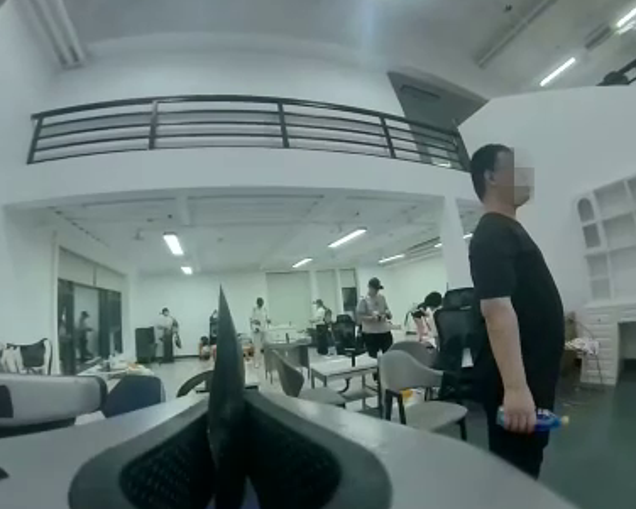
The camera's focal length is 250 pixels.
The range from the camera to the spot at pixel (384, 268) is 822 centimetres.
In this image, the depth of the spot at pixel (171, 208) is roughly 328 centimetres.
Between the spot at pixel (268, 217) and the spot at pixel (171, 208), the distance is 163 centimetres.
